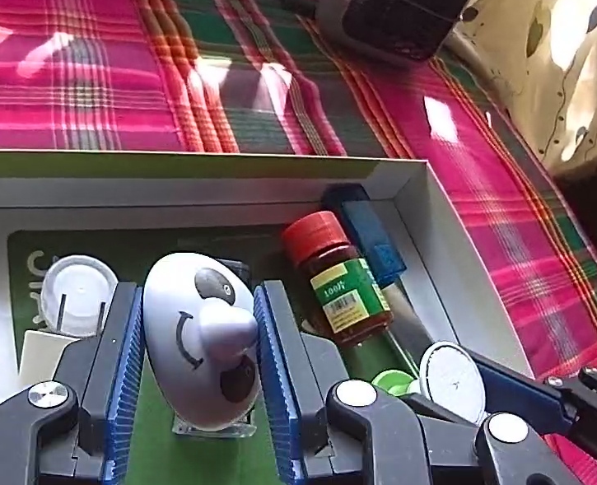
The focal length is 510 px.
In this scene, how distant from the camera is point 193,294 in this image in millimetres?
114

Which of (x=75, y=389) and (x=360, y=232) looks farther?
(x=360, y=232)

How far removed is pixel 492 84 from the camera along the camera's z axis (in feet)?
1.714

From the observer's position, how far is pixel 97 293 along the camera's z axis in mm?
164

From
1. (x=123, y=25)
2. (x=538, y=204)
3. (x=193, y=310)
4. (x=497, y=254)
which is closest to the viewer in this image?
(x=193, y=310)

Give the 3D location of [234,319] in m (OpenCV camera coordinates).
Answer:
(-0.014, 0.017, 0.110)

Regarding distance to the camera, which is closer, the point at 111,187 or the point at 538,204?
the point at 111,187

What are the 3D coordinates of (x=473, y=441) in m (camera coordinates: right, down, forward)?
(0.032, 0.036, 0.082)

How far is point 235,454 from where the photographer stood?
177 mm

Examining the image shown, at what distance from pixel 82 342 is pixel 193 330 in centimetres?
2.5

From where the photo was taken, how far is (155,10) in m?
0.309

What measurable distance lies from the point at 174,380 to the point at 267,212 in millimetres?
143

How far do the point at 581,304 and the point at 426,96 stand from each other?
0.717ft

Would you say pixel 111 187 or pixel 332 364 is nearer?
pixel 332 364

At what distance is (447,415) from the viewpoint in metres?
0.152

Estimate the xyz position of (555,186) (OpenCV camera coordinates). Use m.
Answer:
(0.253, -0.044, 0.449)

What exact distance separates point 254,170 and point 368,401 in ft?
0.497

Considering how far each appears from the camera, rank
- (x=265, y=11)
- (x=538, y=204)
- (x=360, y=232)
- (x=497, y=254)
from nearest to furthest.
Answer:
1. (x=360, y=232)
2. (x=497, y=254)
3. (x=265, y=11)
4. (x=538, y=204)

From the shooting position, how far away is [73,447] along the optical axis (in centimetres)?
7.2

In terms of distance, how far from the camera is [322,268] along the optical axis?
0.212 m

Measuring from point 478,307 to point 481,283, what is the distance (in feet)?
0.041

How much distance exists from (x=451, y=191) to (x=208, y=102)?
18.1 centimetres

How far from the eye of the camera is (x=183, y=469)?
0.164m
